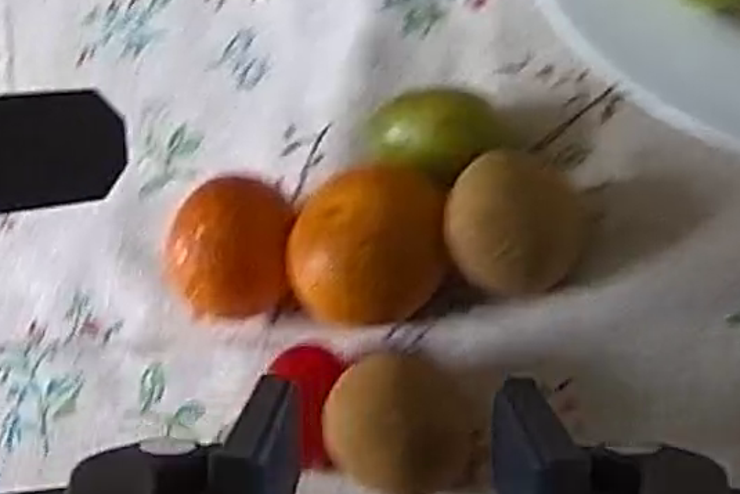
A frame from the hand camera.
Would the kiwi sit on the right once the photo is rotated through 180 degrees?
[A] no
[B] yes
A
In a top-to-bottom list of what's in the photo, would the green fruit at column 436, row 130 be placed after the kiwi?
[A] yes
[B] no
B
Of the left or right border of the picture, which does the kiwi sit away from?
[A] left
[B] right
A
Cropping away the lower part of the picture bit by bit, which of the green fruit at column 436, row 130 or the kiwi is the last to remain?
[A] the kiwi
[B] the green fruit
B
